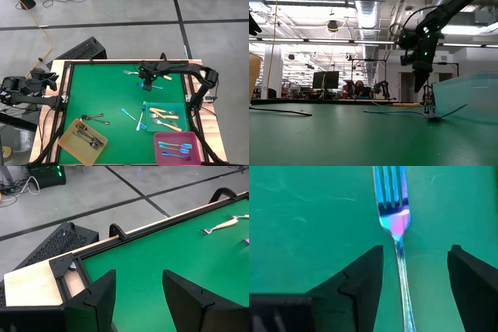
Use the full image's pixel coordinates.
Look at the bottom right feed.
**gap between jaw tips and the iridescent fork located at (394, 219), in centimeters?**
approximately 5.4 centimeters

